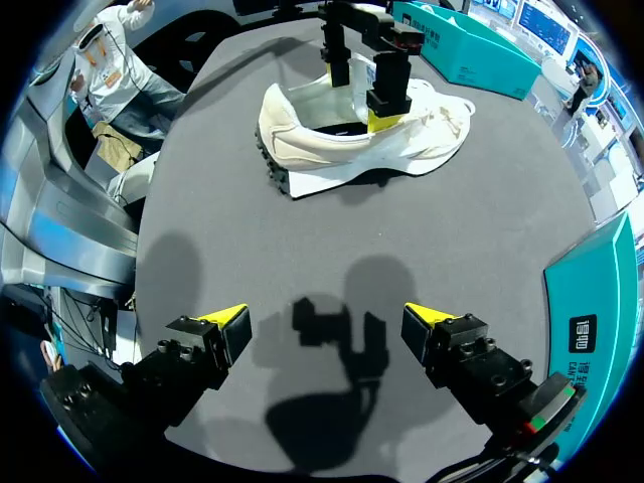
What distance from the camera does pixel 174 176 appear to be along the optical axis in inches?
11.06

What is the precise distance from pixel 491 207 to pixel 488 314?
14.1 cm

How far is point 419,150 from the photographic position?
0.708ft

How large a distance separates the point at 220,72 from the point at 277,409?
2.271 ft

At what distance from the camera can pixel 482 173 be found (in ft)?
0.799

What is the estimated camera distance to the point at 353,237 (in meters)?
0.227

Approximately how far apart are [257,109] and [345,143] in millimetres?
229

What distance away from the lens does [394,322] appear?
0.194 meters

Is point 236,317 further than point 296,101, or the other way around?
point 296,101

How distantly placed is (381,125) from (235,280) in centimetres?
22.2

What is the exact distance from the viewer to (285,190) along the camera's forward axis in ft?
0.804

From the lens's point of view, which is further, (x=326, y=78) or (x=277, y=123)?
(x=326, y=78)

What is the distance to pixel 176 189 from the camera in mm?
271

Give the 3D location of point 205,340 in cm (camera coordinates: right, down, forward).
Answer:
(-4.4, 4.0, 6.1)

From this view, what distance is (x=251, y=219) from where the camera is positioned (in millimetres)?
243

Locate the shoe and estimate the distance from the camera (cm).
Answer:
(303,151), 19.5 cm

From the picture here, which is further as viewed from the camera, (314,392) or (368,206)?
(368,206)

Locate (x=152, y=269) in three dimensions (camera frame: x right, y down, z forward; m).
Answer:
(-0.253, 0.054, 0.230)
